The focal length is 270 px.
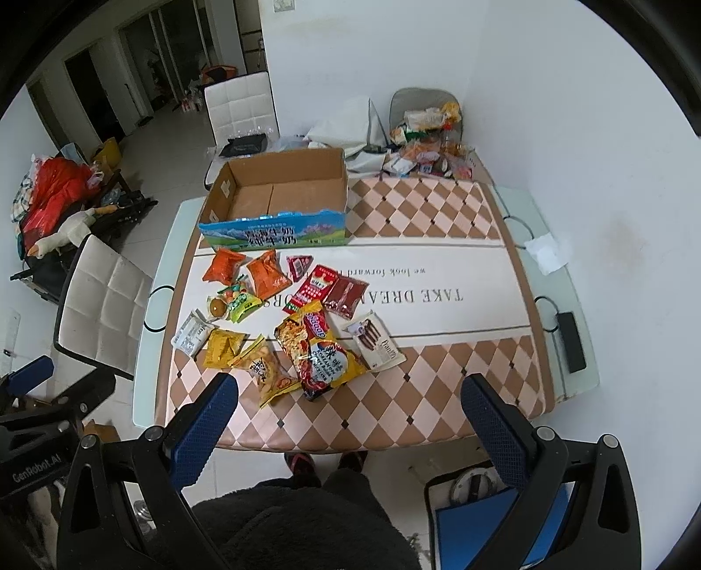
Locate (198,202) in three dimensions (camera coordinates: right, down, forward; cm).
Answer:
(-46.8, -30.2, 71.7)

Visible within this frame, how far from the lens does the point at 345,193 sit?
55.5cm

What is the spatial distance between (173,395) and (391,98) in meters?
1.493

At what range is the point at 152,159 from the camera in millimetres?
2147

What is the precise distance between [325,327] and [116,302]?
2.476ft

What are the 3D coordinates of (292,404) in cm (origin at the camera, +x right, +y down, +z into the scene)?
(-10.5, 19.8, 47.3)

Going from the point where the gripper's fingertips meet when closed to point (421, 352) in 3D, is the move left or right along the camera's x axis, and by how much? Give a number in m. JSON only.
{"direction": "right", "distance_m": 0.145}

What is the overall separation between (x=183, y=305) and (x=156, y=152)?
3.001m

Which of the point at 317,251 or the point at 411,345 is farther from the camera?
the point at 317,251

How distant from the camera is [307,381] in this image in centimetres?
46.4

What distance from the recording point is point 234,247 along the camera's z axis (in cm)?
60.7

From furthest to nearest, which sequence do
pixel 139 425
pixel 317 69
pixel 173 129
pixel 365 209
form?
pixel 173 129, pixel 317 69, pixel 365 209, pixel 139 425

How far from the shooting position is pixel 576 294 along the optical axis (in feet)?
1.885

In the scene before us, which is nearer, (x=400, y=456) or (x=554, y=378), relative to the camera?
(x=554, y=378)

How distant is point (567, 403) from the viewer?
1.799 ft

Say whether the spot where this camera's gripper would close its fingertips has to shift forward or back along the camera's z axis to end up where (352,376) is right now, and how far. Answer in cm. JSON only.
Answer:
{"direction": "forward", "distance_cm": 35.1}

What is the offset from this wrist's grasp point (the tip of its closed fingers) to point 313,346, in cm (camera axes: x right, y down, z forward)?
(-6.3, 4.9, 35.3)

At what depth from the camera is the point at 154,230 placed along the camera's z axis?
1.635m

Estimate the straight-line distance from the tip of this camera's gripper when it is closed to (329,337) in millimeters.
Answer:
362

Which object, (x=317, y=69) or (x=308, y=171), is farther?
(x=317, y=69)

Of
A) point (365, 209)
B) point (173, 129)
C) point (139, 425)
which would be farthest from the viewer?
point (173, 129)

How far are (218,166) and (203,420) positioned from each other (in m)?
1.545

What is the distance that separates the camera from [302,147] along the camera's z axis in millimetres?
1140

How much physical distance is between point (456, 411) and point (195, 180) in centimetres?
237.6

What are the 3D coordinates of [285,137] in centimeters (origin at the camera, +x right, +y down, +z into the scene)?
(-33.7, -86.3, 123.4)

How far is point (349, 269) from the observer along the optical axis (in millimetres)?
597

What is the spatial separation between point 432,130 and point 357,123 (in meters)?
0.364
